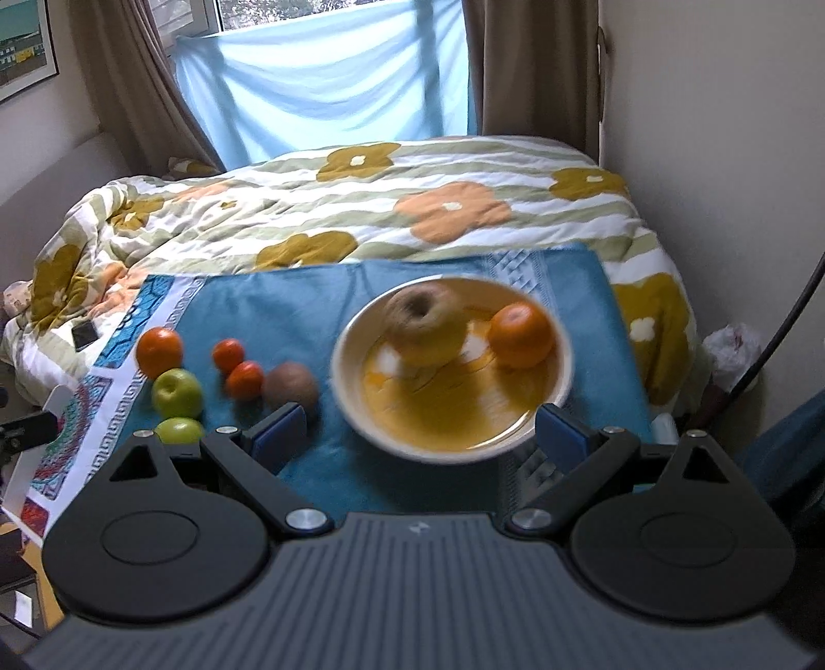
The round orange at column 520, row 338 measures 2.1 inches across.
Looking at the round orange at column 520, row 338 and the flowered quilt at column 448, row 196, what sits nearer the lens is the round orange.
The bowl lies at roughly 15.2 inches from the camera.
